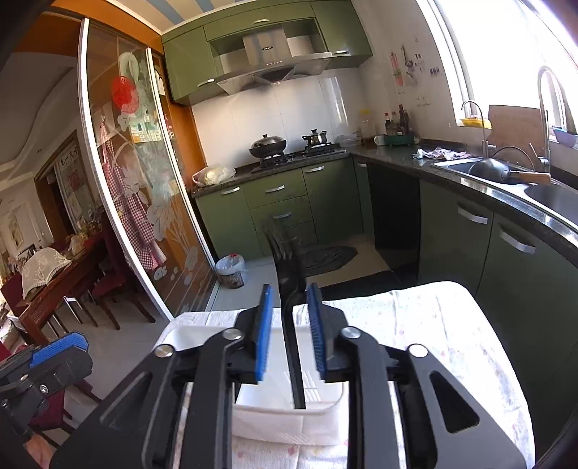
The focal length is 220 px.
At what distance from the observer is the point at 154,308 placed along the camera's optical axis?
5.540 feet

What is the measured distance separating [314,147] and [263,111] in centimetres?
65.2

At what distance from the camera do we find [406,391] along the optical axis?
0.163 feet

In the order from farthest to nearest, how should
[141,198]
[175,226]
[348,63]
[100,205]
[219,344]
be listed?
[100,205], [348,63], [175,226], [141,198], [219,344]

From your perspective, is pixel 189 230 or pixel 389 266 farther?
pixel 189 230

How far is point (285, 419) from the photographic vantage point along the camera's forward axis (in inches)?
3.61

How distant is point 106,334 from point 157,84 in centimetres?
222.3

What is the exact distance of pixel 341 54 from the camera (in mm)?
1323

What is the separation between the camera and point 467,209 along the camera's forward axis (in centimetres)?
49.7

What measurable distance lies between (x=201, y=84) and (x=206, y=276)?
61.85 inches

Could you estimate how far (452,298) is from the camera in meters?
0.28

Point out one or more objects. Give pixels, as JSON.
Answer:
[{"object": "black plastic fork", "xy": [289, 310]}, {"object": "white rectangular plastic bin", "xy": [289, 407]}]

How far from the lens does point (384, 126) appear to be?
1.73 meters

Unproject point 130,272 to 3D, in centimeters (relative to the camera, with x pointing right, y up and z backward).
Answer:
(-118.4, -26.3, -136.4)

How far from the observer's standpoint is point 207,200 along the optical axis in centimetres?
165.4

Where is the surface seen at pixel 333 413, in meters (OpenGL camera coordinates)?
(0.024, -0.091, -0.087)

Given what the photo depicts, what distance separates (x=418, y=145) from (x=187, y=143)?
1857mm

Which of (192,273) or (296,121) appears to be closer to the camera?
(192,273)
